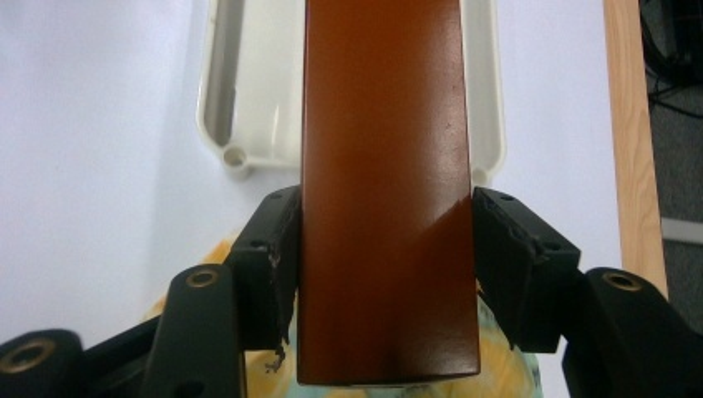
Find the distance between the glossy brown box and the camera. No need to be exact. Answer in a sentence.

I'd say 0.08 m.

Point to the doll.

There isn't a doll in this view.

